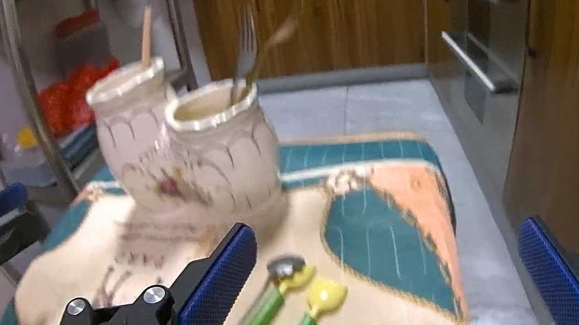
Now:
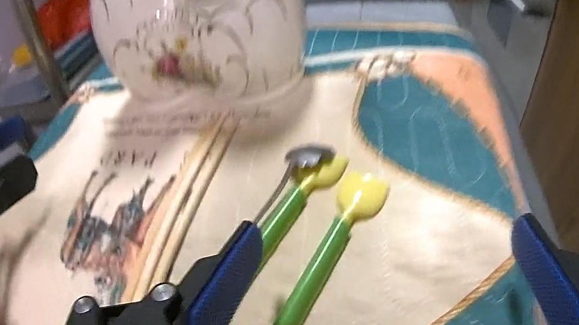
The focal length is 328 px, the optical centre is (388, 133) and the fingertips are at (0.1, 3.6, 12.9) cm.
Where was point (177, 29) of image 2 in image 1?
[173, 159]
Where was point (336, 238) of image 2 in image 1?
out of view
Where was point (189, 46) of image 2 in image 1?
[184, 175]
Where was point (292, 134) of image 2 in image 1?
[273, 246]
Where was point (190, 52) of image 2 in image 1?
[186, 179]
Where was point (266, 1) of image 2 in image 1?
[243, 140]
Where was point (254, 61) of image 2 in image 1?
[238, 189]
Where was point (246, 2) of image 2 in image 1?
[226, 143]
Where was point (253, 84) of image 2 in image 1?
[239, 206]
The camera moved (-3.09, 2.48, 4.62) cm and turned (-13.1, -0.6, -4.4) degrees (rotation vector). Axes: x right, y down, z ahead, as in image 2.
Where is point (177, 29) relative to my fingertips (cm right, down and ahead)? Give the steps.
Same point in image 1: (173, 159)
Lens distortion: too large to triangulate
Depth ~ 17.1 cm
Right of the camera ~ -13.6 cm
Down from the camera ~ -6.7 cm
From the fingertips = (right, down, depth) - fingertips = (-13.6, -6.7, 17.1) - (0.1, 3.6, 12.9) = (-13.7, -10.3, 4.2) cm
Would closing now pinch that exact spot? no
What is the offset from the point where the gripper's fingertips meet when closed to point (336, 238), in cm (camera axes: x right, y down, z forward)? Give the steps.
Same point in image 1: out of view, so can't triangulate
Depth ~ 14.3 cm
Right of the camera ~ -2.4 cm
Down from the camera ~ 4.8 cm
From the fingertips = (right, down, depth) - fingertips = (-2.4, 4.8, 14.3) - (0.1, 3.6, 12.9) = (-2.5, 1.2, 1.4) cm
Would closing now pinch that exact spot? maybe
